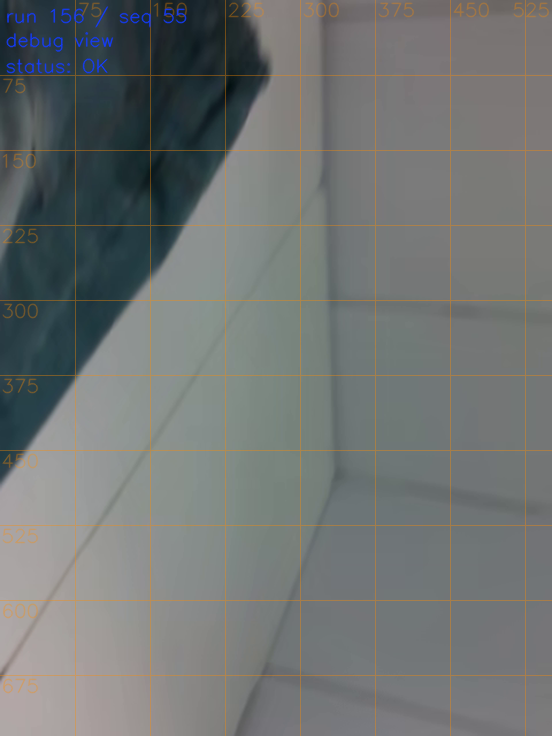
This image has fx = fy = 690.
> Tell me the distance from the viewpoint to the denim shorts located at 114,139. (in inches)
17.1 inches.
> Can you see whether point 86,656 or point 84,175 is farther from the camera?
Point 86,656.
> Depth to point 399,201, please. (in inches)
35.1 inches.
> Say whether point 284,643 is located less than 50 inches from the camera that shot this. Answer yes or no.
Yes.
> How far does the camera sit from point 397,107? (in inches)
32.5 inches.
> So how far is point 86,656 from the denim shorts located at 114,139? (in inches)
14.3 inches.
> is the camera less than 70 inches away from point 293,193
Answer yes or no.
Yes.
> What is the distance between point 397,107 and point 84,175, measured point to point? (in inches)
20.8 inches.
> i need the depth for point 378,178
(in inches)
34.9 inches.
